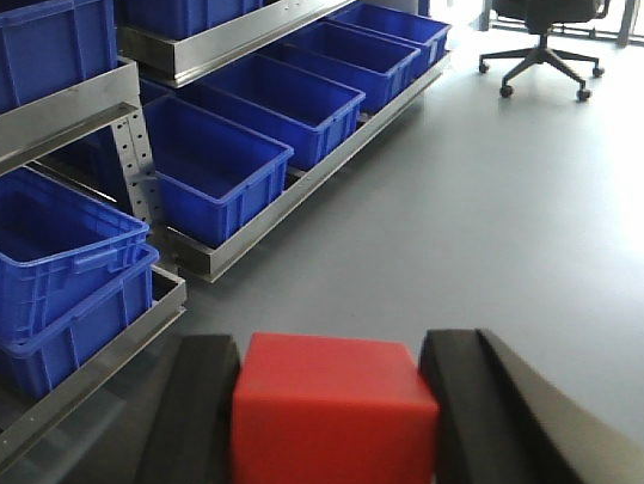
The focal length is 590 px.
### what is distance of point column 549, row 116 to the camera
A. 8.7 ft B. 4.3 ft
A

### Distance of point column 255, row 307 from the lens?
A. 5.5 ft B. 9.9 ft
A

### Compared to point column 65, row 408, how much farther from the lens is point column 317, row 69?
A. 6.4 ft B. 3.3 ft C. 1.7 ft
B

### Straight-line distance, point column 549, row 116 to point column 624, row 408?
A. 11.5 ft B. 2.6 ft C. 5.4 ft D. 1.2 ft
C

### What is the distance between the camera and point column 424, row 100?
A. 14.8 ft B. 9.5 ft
B

